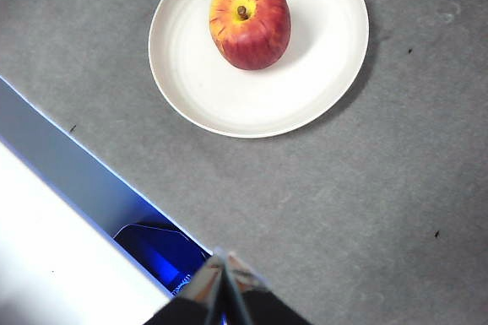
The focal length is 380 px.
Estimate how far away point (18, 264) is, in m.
0.361
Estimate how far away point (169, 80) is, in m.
0.366
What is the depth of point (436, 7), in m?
0.349
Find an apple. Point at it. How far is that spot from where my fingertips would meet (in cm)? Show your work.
Where the fingertips would meet: pixel (224, 262), depth ≈ 13.4 cm
Apple: pixel (251, 25), depth ≈ 30.5 cm
Forward = object depth - fingertip depth = 30.5 - 13.4 = 17.1 cm
Right of the fingertips ≈ 2.1 cm
Down from the fingertips ≈ -15.6 cm
Straight-line distance = sqrt(forward^2 + right^2 + down^2) = sqrt(17.1^2 + 2.1^2 + (-15.6)^2) = 23.2 cm
